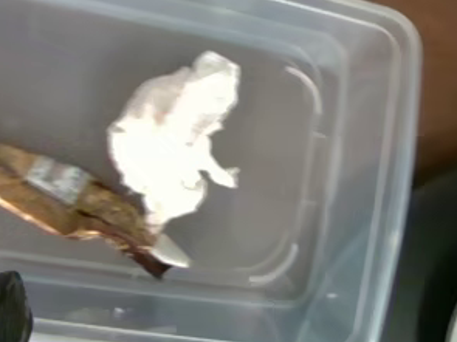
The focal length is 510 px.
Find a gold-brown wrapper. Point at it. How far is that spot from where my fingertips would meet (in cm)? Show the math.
Where the fingertips would meet: pixel (271, 296), depth ≈ 9.5 cm
Gold-brown wrapper: pixel (36, 186), depth ≈ 29.1 cm
Forward = object depth - fingertip depth = 29.1 - 9.5 = 19.6 cm
Right of the fingertips ≈ -13.9 cm
Down from the fingertips ≈ 0.6 cm
Total distance = √(forward² + right² + down²) = √(19.6² + (-13.9)² + 0.6²) = 24.0 cm
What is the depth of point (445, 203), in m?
0.370
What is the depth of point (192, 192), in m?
0.305
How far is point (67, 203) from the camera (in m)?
0.297
